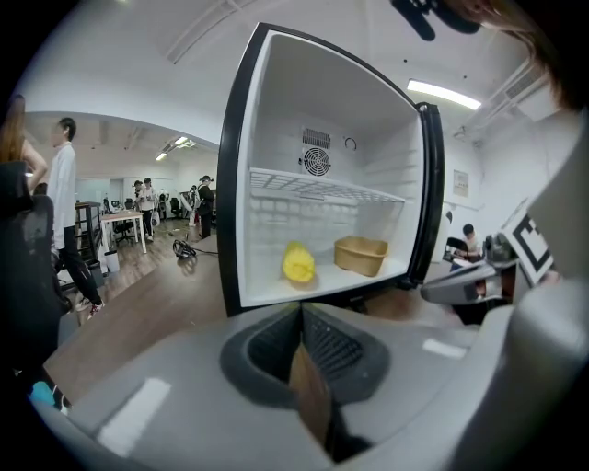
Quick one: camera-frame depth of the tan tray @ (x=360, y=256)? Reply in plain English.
The tan tray @ (x=360, y=256) sits about 25.3cm away.
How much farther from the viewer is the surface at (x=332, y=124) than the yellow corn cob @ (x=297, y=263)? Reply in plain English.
Around 16.1cm deeper.
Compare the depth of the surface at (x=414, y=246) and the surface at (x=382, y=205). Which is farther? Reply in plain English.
the surface at (x=382, y=205)
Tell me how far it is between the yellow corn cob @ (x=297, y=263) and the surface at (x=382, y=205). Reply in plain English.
About 32.2cm apart.
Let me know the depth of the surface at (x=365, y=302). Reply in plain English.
25.8cm, roughly.
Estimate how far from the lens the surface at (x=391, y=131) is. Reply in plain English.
The depth is 29.5cm.
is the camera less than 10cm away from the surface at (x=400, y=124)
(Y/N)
N
